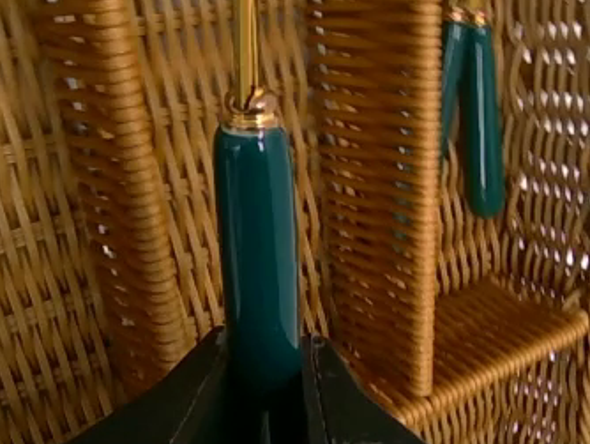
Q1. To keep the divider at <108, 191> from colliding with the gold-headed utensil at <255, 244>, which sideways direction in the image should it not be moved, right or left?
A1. right

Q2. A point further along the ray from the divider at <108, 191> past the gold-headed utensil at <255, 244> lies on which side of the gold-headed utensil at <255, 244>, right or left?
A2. right

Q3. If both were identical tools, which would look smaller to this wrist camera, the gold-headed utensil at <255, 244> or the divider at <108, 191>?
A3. the divider

